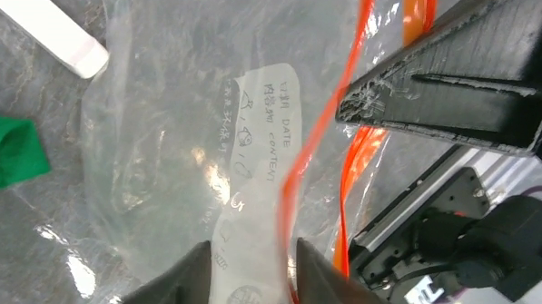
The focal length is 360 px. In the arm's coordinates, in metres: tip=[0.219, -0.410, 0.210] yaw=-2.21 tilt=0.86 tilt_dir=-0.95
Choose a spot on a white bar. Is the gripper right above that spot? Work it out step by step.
White bar: pixel (48, 26)
Going straight down, the gripper lands at: (184, 211)
Error right in the image ≈ -0.102 m
Error up in the image ≈ 0.144 m
Image right, in the arm's axes = (cos(yaw), sin(yaw)) = (cos(-2.21), sin(-2.21)) = (-0.597, -0.803)
Image up, in the arm's axes = (-sin(yaw), cos(yaw)) = (0.803, -0.597)
Move = error right × image right + error up × image up = -0.102 × (-0.597, -0.803) + 0.144 × (0.803, -0.597) = (0.177, -0.004) m
New position = tip + move = (0.219, -0.410) + (0.177, -0.004) = (0.396, -0.414) m
Length of the move = √(0.177² + (-0.004)²) = 0.177 m
Lined up (within 0.02 m)? 0.177 ≥ 0.02, so no
